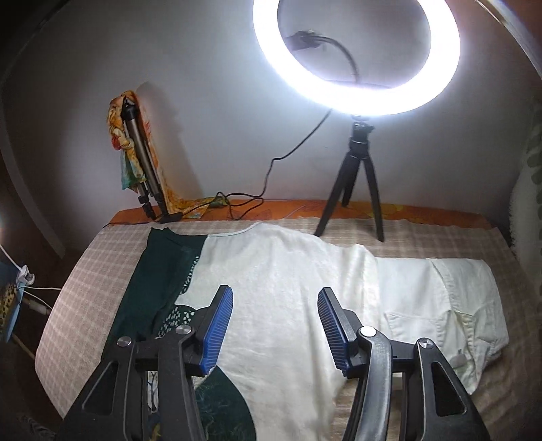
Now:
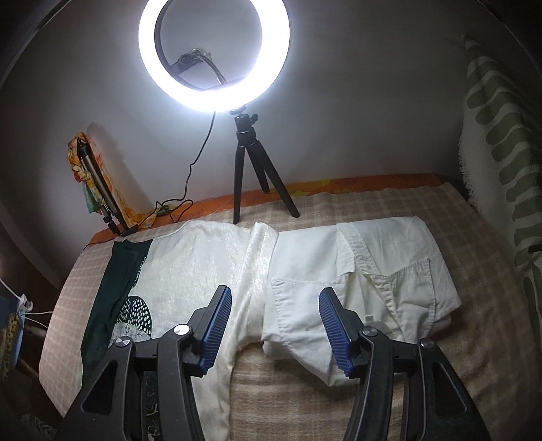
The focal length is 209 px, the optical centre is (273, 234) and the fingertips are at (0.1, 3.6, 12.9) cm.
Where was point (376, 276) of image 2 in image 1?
[465, 315]
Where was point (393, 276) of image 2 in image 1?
[475, 315]
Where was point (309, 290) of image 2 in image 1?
[418, 325]
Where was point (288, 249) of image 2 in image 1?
[393, 280]
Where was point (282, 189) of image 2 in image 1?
[378, 211]
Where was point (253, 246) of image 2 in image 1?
[355, 271]
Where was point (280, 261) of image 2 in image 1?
[389, 292]
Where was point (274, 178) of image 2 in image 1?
[375, 198]
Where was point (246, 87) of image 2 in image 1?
[388, 98]
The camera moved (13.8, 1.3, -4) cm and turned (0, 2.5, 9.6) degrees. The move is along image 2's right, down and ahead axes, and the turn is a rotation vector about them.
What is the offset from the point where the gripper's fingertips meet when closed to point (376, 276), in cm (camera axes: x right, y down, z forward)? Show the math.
In image 1: (465, 315)
Lens distortion: too large to triangulate
Depth: about 22.5 cm
Right of the camera: about 12.4 cm
Down from the camera: about 5.1 cm
Offset = (right, down, depth) - fingertips = (12.4, 5.1, 22.5) - (0.1, 3.6, 12.9) = (12.3, 1.5, 9.6) cm
If I closed now, would that point be between the fingertips? no
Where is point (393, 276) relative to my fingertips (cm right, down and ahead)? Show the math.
In image 1: (475, 315)
Lens distortion: too large to triangulate
Depth: about 22.5 cm
Right of the camera: about 14.9 cm
Down from the camera: about 5.2 cm
Offset = (right, down, depth) - fingertips = (14.9, 5.2, 22.5) - (0.1, 3.6, 12.9) = (14.8, 1.6, 9.6) cm
If I closed now, would that point be between the fingertips? no
